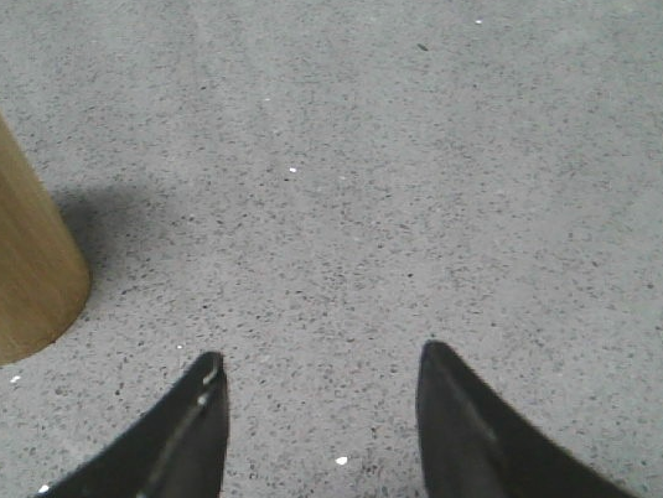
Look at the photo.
Question: So how far away from us is the point at (356, 440) in this picture?
Answer: 26.8 cm

Question: So how far away from us is the point at (439, 185) in this picture?
Answer: 35.8 cm

Question: So how far away from us is the point at (340, 108) in this picture?
Answer: 40.7 cm

Question: So how far away from us is the point at (646, 120) in this picture?
Answer: 38.3 cm

Question: So how far away from us is the point at (70, 444) in this picture?
Answer: 27.2 cm

Question: So how far away from us is the point at (327, 47) in this picture?
Answer: 45.1 cm

